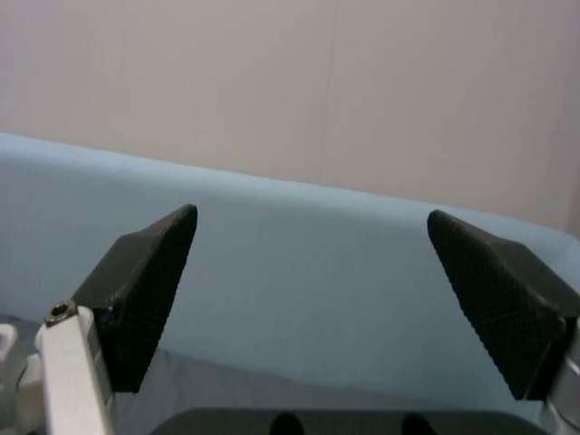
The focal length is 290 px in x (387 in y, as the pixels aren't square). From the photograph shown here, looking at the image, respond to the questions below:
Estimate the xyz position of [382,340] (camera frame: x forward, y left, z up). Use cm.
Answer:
(76.0, -24.9, -23.9)

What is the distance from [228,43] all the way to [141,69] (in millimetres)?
261

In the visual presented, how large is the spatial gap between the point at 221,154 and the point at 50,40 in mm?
547

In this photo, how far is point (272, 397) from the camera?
2.191ft

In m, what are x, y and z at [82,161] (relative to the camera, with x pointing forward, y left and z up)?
(0.776, 0.539, 0.109)

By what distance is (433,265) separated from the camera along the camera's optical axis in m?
0.733

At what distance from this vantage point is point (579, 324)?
0.242 feet

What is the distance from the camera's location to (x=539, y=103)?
79.8 centimetres

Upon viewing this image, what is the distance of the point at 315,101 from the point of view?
0.835m

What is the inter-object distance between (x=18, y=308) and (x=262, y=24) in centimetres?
89.7

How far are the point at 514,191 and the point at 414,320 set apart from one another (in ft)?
1.384

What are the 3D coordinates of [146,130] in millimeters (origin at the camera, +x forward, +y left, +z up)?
(875, 417, 192)

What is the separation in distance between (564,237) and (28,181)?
1381mm

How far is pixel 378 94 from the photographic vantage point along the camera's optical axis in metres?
0.821

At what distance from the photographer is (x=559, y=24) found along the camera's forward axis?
0.765 metres

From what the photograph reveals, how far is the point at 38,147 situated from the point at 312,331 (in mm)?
824

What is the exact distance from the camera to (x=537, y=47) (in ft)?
2.547

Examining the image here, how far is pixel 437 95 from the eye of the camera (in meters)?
0.812
